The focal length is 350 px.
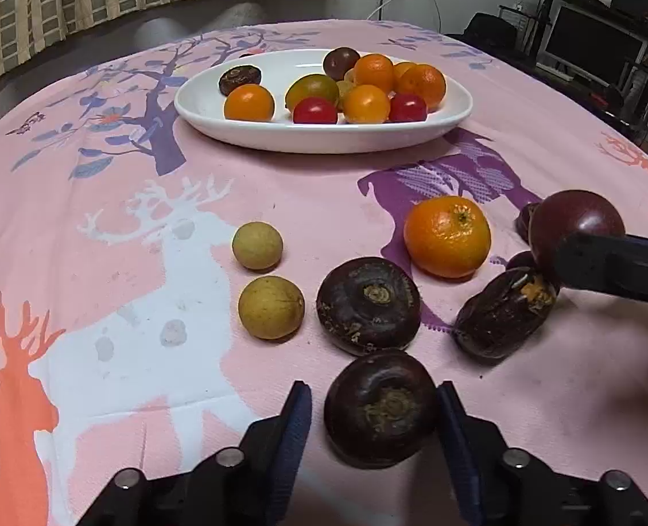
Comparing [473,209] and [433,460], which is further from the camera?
[473,209]

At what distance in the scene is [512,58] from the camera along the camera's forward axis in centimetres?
95.8

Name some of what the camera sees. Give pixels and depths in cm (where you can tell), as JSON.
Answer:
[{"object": "white oval plate", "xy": [261, 136], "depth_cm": 20.2}, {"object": "dark brown water chestnut", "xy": [381, 408]}, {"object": "pink deer-print tablecloth", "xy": [89, 271], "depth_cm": 16.5}, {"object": "orange mandarin", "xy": [447, 237], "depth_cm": 15.1}]

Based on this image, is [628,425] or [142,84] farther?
[142,84]

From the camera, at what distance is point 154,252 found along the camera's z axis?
17.5 cm

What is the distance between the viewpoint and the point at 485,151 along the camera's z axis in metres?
0.262

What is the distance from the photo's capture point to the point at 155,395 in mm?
121

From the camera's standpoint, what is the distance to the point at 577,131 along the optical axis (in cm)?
32.5

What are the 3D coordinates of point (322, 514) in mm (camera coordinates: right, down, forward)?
(-3, 81, 93)

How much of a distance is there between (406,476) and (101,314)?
0.500 feet

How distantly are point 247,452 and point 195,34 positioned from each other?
1.137 metres

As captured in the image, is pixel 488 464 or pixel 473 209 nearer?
pixel 488 464

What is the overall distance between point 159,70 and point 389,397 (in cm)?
51.3

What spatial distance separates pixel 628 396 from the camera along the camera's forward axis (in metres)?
0.113

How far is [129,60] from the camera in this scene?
1.553 feet

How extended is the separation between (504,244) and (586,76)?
1490mm

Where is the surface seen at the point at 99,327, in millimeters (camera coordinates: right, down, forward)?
(-108, 27, 142)

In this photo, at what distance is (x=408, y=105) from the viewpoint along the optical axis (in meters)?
0.245
